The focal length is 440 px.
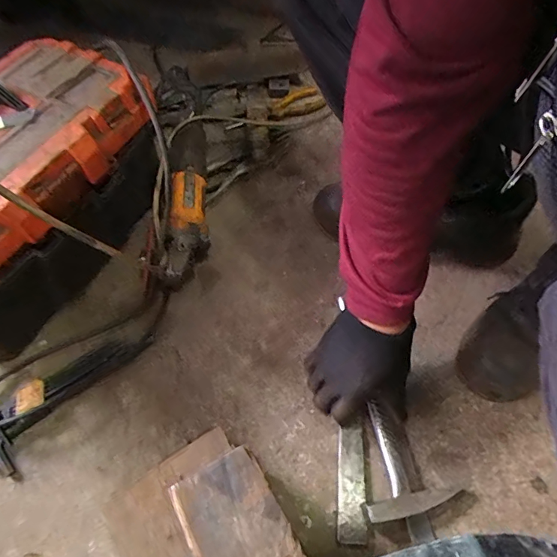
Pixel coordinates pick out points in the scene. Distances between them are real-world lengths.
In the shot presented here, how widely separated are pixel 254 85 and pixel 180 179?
29.8 cm

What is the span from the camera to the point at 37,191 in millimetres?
466

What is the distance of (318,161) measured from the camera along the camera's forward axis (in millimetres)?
757

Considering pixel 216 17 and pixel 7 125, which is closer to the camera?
pixel 7 125

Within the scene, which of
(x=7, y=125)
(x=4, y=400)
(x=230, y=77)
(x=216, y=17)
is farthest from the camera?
(x=216, y=17)

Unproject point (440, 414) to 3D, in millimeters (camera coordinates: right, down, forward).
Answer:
(210, 177, 565)

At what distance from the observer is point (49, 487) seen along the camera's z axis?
504 mm

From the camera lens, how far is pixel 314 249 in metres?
0.670

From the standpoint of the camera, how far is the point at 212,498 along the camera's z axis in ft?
1.301

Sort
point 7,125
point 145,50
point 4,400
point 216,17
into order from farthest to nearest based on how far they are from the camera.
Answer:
1. point 216,17
2. point 145,50
3. point 4,400
4. point 7,125

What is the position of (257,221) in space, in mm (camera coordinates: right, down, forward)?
(-33, -92, 700)

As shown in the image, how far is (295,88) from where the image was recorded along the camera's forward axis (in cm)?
83.3

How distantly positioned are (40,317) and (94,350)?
80mm

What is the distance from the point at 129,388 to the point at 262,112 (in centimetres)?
51.6

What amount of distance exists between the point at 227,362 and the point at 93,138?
31.9cm

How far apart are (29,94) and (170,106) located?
0.974 ft

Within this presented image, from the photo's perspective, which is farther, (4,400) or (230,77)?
(230,77)

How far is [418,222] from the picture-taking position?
0.372 meters

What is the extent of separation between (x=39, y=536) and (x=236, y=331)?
320mm

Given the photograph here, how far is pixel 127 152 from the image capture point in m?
0.546

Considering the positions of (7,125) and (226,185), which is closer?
(7,125)

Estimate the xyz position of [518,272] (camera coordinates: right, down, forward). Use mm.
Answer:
(369, -10, 670)

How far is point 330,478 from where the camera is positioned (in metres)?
0.519
